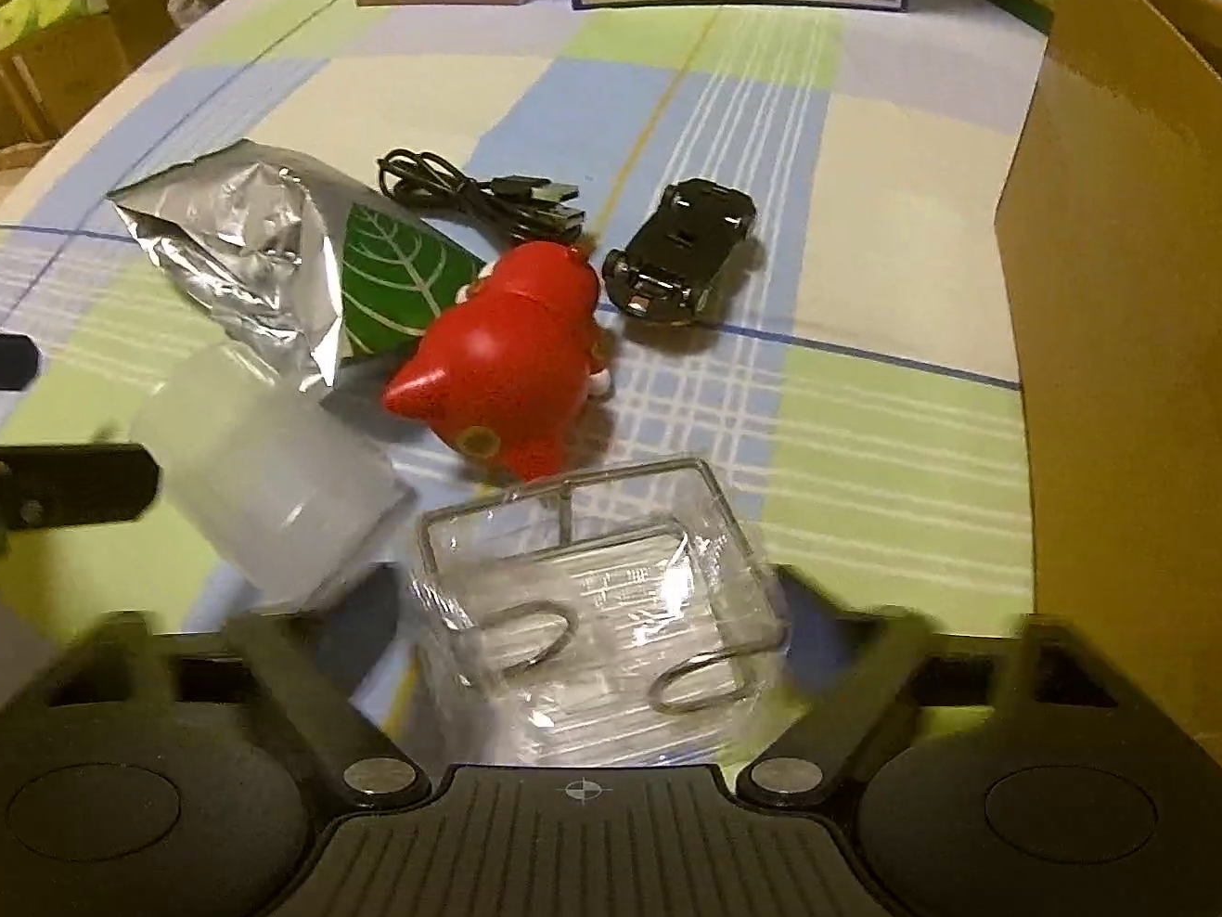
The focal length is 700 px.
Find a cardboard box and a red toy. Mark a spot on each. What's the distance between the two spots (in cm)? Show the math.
Cardboard box: pixel (1158, 217), depth ≈ 10.9 cm
Red toy: pixel (503, 372), depth ≈ 16.8 cm
Offset across the image ≈ 14.9 cm
Depth offset = 16.8 − 10.9 = 5.9 cm
Distance = √(offset across the image² + depth offset²) = √(14.9² + 5.9²) = 16.0 cm
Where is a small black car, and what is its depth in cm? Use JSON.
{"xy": [663, 276], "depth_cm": 20.9}
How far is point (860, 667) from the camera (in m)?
0.077
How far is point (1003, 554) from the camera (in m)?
0.165
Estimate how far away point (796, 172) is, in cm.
26.7
